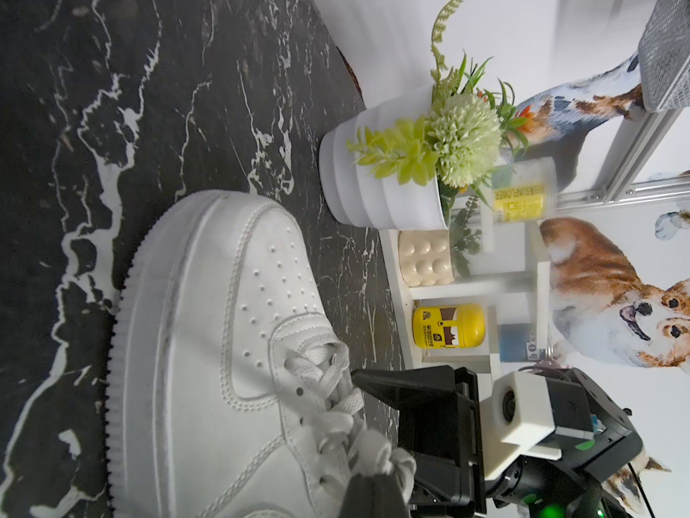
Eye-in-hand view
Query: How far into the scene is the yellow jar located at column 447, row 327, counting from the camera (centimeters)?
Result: 60.6 cm
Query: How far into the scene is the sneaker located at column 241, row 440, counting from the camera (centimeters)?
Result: 13.9 cm
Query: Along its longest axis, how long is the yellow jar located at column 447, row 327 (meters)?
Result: 0.125 m
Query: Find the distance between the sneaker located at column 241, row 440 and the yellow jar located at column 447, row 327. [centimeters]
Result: 49.9 cm
